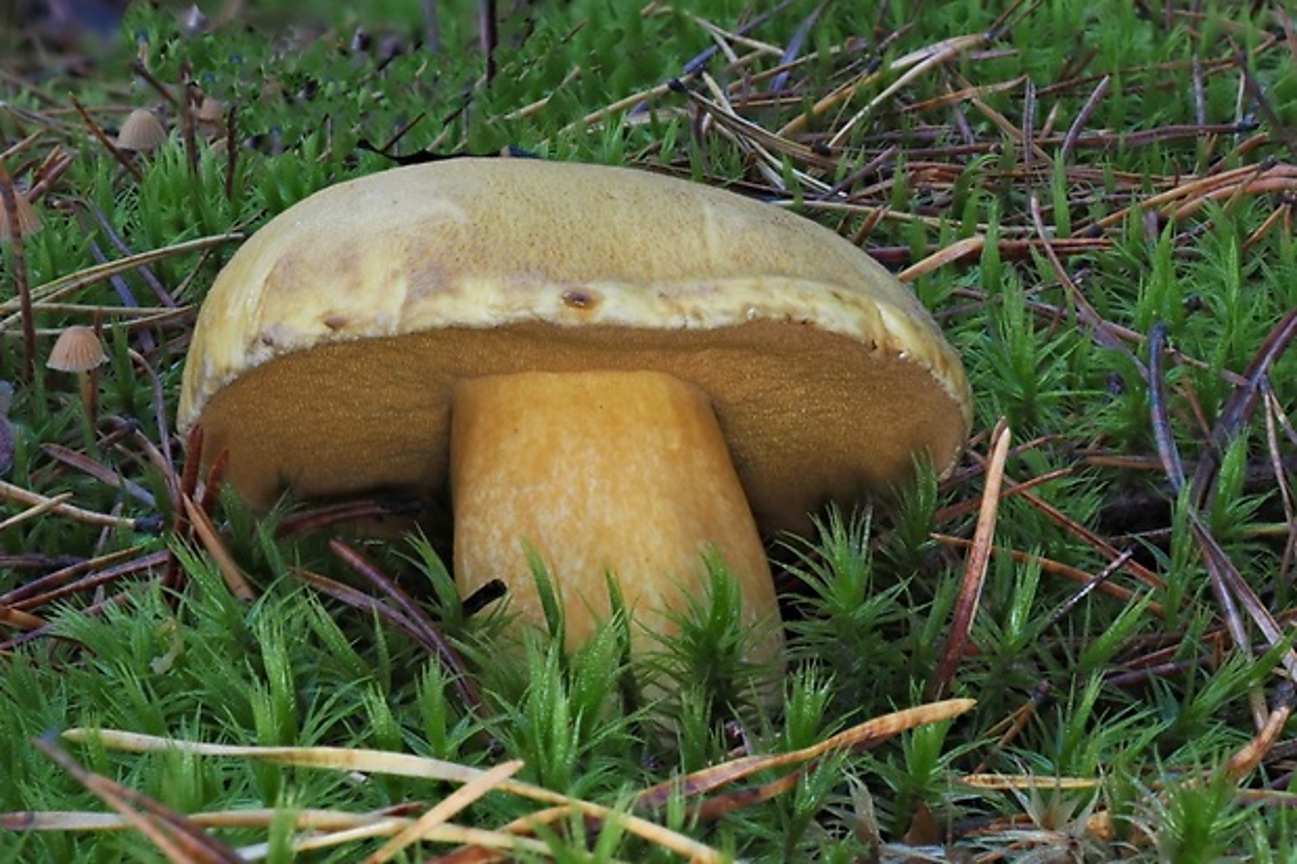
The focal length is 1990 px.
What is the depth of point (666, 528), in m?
0.24
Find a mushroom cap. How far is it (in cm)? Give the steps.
Position in the image: (561, 298)
Edges: (203, 316), (950, 348)
Size in the image = √((950 − 203)² + (348 − 316)²) = 748 px
True size ≈ 8.5 cm
Depth = focal length × true size / size in the image = 1990 × 8.5 / 748 = 22.6 cm
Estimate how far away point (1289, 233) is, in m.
0.31
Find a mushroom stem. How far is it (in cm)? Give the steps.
Position in the image: (601, 498)
Edges: (454, 432), (768, 574)
Size in the image = √((768 − 454)² + (574 − 432)²) = 345 px
True size ≈ 4.3 cm
Depth = focal length × true size / size in the image = 1990 × 4.3 / 345 = 24.8 cm
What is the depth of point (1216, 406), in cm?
27.6
